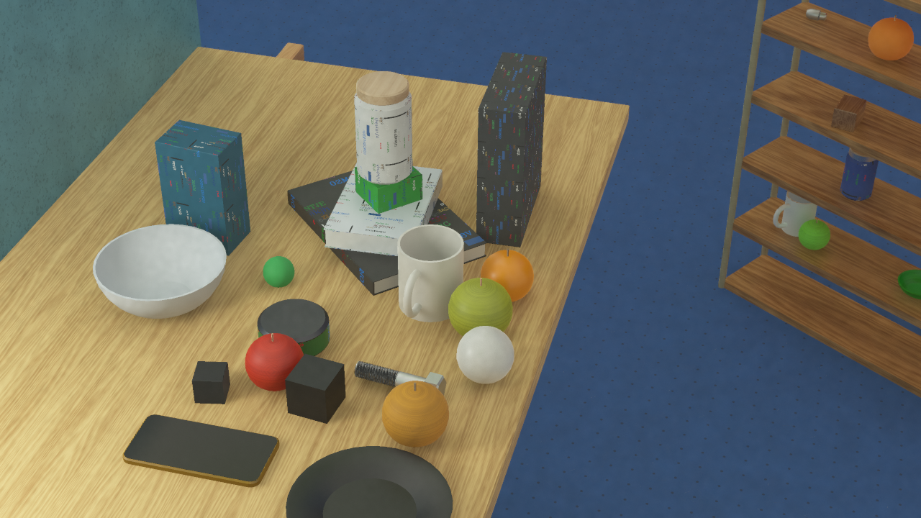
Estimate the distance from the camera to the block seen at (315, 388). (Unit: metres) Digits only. 1.56
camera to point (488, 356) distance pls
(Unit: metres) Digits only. 1.60
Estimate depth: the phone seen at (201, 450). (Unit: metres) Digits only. 1.53
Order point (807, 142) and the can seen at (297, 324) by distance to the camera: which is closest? can seen at (297, 324)
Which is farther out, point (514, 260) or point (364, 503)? point (514, 260)
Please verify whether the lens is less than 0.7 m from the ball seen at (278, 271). No.
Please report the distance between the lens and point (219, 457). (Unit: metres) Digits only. 1.53
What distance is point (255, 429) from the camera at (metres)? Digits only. 1.57
